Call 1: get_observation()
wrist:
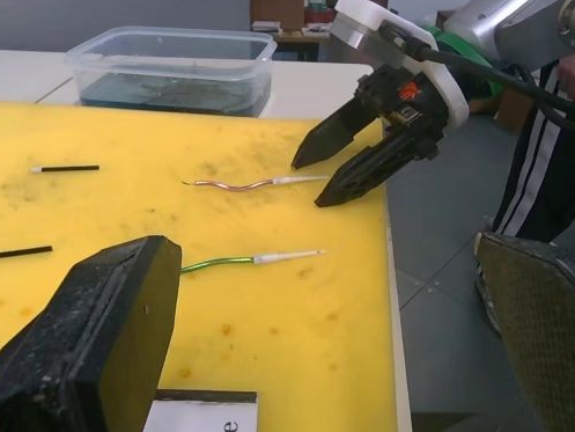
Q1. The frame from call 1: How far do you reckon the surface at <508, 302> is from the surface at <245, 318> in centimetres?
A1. 16.4 cm.

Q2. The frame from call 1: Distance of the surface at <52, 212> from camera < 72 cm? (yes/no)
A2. Yes.

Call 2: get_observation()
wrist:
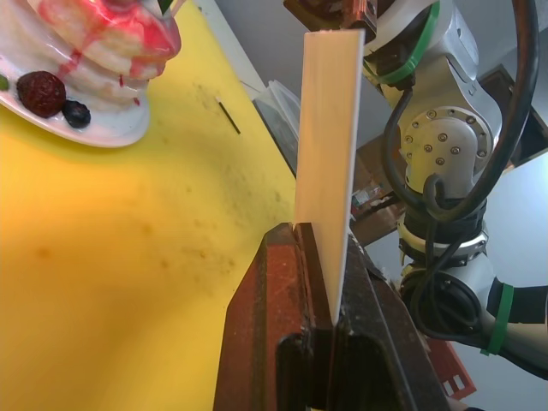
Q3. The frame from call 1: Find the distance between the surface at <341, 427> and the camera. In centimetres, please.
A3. 19.0 cm.

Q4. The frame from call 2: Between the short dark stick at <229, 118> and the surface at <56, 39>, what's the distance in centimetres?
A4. 24.3 cm.

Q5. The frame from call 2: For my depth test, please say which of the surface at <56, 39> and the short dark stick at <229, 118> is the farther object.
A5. The short dark stick at <229, 118>.

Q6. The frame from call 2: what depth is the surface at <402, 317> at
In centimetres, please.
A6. 6.6 cm.

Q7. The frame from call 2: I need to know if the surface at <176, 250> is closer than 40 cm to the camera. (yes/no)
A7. Yes.

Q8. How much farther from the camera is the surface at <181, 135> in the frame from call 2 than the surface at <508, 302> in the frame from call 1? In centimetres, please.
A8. 19.2 cm.

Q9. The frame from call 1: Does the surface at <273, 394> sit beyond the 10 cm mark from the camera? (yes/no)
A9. Yes.

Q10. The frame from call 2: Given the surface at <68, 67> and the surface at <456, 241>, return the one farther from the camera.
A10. The surface at <456, 241>.

